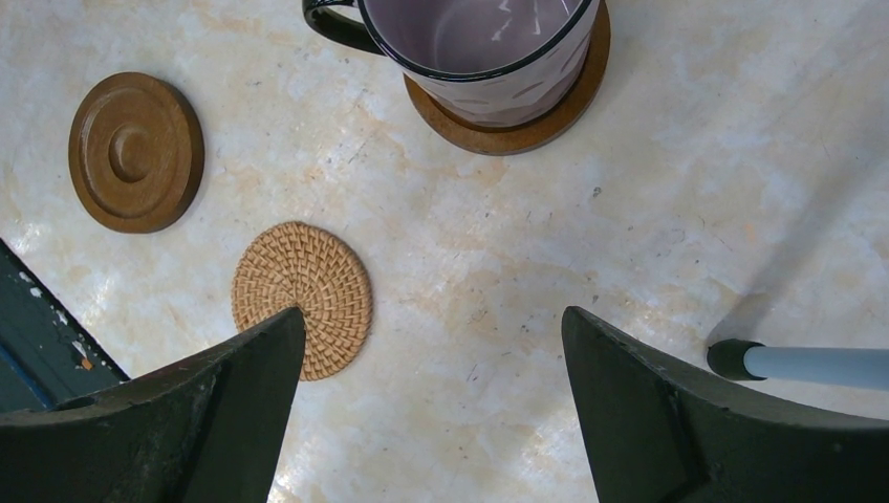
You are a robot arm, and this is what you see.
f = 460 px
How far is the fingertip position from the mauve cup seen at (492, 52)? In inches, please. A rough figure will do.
6 in
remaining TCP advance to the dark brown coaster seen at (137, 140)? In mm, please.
180 mm
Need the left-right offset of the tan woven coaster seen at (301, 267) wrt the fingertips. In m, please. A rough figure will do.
left by 0.08 m
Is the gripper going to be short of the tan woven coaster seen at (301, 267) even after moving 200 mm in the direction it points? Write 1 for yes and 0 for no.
0
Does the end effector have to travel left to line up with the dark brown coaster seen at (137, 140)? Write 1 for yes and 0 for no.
1
